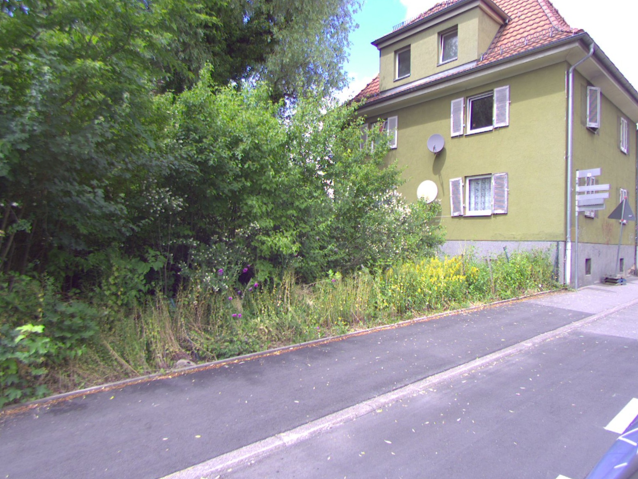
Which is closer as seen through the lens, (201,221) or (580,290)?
(201,221)

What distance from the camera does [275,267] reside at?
665 centimetres

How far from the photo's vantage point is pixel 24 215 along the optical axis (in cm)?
427

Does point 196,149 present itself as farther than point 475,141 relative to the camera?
No

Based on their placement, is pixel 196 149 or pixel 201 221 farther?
pixel 201 221

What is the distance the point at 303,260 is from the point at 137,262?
2.73 meters

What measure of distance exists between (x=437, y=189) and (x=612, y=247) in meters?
6.82

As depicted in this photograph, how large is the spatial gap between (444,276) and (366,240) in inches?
69.2

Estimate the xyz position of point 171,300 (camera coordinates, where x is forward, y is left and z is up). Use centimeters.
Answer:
(643, 236, -94)

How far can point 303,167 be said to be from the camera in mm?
6961

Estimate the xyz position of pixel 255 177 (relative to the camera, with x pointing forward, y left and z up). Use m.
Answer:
(6.47, 1.02, 0.95)

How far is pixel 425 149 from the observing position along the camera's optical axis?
51.2 ft

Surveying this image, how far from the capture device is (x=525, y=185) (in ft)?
42.4

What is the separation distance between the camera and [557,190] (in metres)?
12.3

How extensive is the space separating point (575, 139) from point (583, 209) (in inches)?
84.6

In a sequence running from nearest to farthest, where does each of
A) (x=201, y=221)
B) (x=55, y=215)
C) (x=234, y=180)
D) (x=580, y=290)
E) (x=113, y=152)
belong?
(x=55, y=215), (x=113, y=152), (x=234, y=180), (x=201, y=221), (x=580, y=290)

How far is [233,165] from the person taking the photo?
6387 mm

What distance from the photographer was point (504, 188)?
1337 cm

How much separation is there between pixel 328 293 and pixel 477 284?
4.59m

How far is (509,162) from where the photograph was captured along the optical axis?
43.5 feet

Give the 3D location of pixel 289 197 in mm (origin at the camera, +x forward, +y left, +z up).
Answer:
(6874, 516, 676)

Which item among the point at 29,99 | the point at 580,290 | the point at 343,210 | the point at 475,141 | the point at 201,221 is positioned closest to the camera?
the point at 29,99

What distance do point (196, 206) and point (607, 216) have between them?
14738 mm
